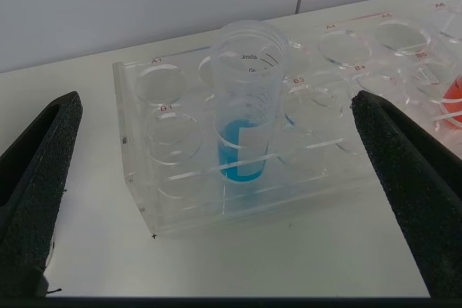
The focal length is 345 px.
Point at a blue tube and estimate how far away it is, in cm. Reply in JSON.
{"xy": [244, 148], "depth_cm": 17.2}
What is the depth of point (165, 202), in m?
0.224
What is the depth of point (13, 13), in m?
0.280
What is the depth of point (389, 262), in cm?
20.4
